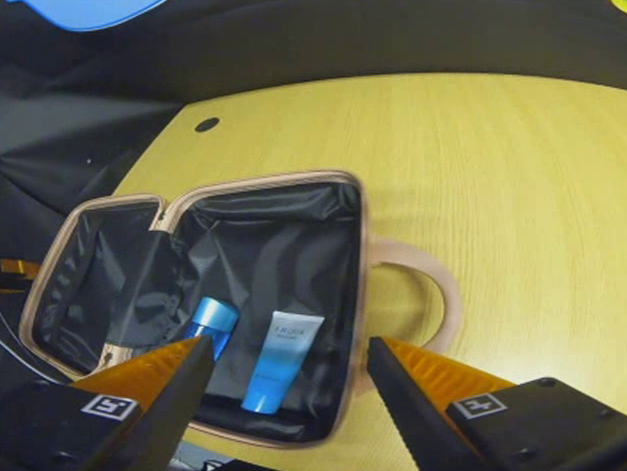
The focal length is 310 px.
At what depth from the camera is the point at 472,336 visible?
23.6cm

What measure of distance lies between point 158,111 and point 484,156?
61.1 cm

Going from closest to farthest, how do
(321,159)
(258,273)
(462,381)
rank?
(462,381), (258,273), (321,159)

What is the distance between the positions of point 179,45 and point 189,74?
87 mm

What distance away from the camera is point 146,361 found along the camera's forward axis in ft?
0.343

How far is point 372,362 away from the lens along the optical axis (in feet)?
0.449

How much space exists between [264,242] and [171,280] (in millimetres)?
111

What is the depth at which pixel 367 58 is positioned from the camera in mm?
440

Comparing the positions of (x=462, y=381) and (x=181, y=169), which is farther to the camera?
(x=181, y=169)

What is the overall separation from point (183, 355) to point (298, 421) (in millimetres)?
151

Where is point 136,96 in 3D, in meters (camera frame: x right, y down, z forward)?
(-0.344, -0.324, 0.462)

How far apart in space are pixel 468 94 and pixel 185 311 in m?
0.562

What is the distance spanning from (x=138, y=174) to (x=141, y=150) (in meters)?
0.097

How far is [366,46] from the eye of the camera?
1.340 ft

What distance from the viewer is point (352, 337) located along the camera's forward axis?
200 mm

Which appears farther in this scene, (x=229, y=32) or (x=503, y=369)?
(x=229, y=32)

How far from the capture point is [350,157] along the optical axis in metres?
0.391

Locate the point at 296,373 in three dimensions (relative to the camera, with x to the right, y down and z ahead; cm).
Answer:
(-1.3, 13.9, 24.4)

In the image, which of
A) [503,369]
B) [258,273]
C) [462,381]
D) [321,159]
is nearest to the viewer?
[462,381]

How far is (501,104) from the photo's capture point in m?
0.377

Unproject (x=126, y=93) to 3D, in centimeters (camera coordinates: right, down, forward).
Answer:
(-35.9, -32.7, 44.2)

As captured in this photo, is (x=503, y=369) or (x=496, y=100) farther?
(x=496, y=100)

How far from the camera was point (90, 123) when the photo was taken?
43.3 cm
